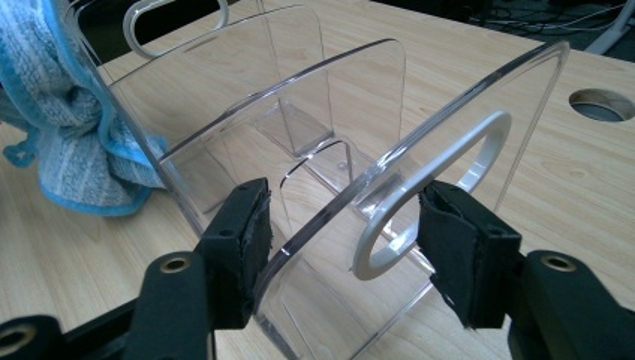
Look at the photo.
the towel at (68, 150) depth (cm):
23
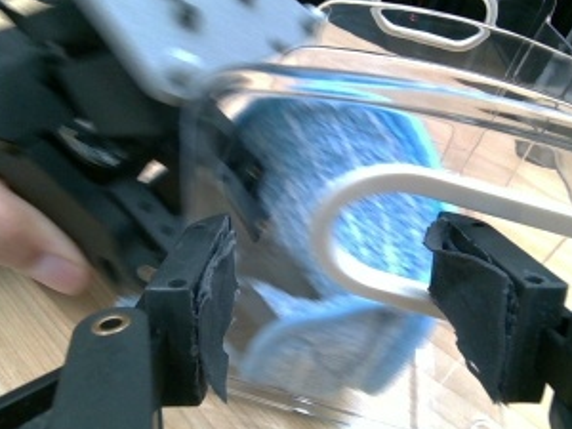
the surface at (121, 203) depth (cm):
13
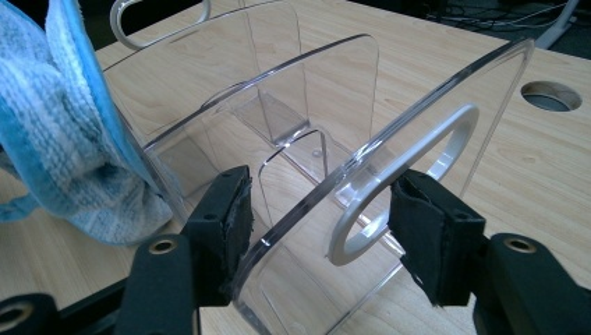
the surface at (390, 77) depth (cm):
35
